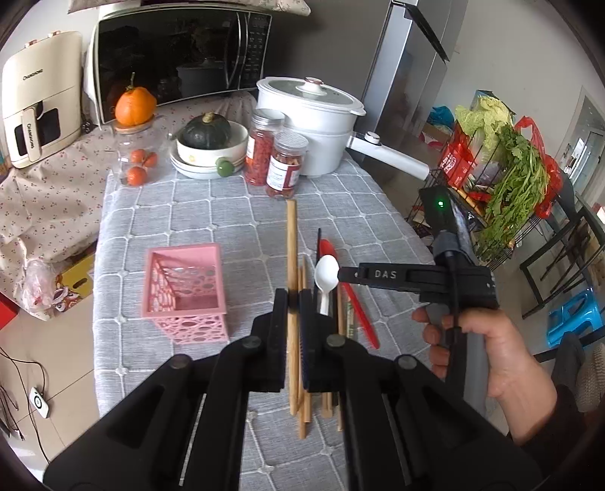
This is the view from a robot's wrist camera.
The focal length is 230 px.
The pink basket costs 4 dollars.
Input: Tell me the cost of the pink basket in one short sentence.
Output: The pink basket costs 4 dollars.
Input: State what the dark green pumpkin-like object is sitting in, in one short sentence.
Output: The dark green pumpkin-like object is sitting in a white bowl.
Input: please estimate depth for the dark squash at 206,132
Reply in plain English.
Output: Estimated at 0.38 m.
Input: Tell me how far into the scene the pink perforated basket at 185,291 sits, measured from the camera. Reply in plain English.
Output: Around 0.26 m.
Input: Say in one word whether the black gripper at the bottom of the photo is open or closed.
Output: Closed
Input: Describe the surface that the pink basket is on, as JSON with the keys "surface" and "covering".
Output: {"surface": "table", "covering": "grey quilted tablecloth"}
